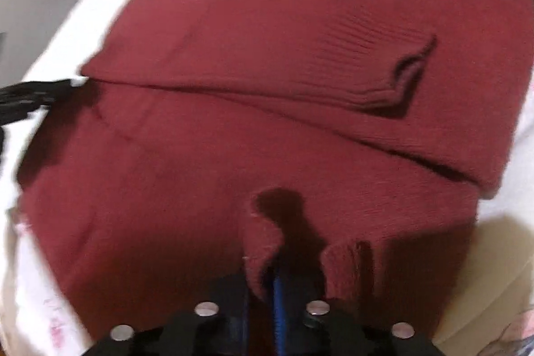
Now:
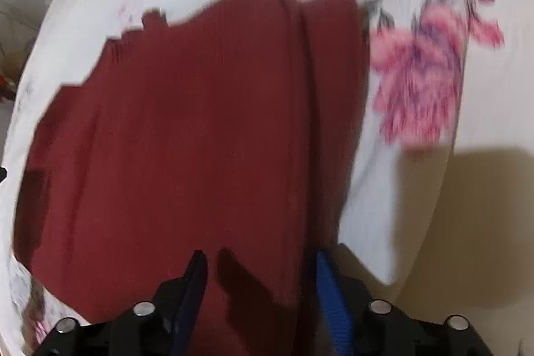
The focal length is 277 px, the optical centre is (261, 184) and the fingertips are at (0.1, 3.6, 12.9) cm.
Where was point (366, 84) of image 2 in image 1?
[530, 71]
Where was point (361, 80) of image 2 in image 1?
[528, 67]
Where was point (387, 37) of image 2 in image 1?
out of view
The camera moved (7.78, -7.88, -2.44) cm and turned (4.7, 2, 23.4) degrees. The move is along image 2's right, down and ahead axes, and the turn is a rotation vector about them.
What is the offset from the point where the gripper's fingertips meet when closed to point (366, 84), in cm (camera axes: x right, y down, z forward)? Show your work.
In image 1: (530, 71)
Lens distortion: too large to triangulate
Depth ≈ 14.3 cm
Right of the camera ≈ 6.0 cm
Down from the camera ≈ -5.8 cm
From the fingertips = (right, down, depth) - fingertips = (6.0, -5.8, 14.3) - (0.1, 3.6, 12.9) = (5.9, -9.4, 1.4) cm
Between the fingers? no
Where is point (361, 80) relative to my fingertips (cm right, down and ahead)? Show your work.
In image 1: (528, 67)
Lens distortion: too large to triangulate
Depth ≈ 13.7 cm
Right of the camera ≈ 5.5 cm
Down from the camera ≈ -5.7 cm
From the fingertips = (right, down, depth) - fingertips = (5.5, -5.7, 13.7) - (0.1, 3.6, 12.9) = (5.4, -9.3, 0.8) cm
Between the fingers? no
